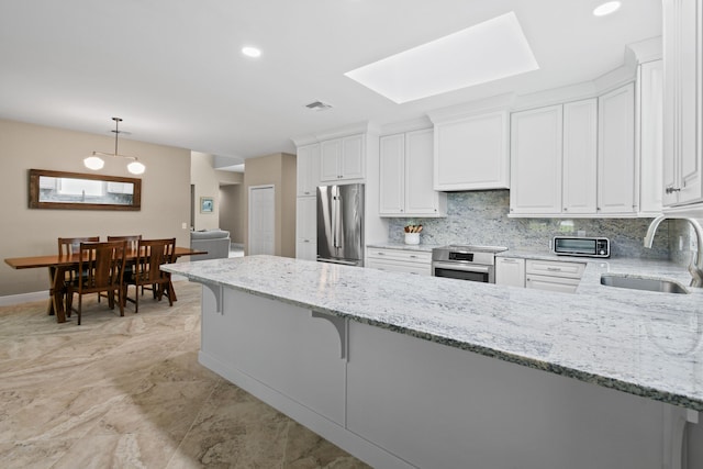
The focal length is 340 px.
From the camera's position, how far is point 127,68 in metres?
3.03

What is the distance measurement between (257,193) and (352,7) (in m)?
5.48

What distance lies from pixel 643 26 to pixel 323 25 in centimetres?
217

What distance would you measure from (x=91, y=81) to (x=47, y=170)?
2.66 metres

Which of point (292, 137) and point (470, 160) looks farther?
point (292, 137)

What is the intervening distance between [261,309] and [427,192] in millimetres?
2826

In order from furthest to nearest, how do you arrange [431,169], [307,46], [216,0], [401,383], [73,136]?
[73,136]
[431,169]
[307,46]
[216,0]
[401,383]

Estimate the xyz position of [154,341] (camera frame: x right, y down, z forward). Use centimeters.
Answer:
(-195, 105, 336)

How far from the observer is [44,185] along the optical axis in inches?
198

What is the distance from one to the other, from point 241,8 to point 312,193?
10.8 feet

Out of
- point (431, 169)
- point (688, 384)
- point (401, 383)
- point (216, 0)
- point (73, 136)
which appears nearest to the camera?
point (688, 384)

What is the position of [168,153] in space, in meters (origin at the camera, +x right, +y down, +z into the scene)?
(-3.44, -1.53, 6.39)

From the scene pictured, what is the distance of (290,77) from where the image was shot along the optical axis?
10.5ft

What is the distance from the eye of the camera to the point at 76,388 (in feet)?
7.94

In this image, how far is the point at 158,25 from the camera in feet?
7.81

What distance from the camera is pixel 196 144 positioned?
6086mm

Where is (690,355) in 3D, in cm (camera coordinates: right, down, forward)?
(82, 29, 82)

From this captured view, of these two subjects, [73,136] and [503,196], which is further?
[73,136]

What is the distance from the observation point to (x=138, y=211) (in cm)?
605

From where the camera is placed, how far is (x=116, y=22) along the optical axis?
7.68 feet

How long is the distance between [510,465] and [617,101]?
320cm

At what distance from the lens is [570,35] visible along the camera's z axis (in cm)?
243

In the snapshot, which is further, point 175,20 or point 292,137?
point 292,137
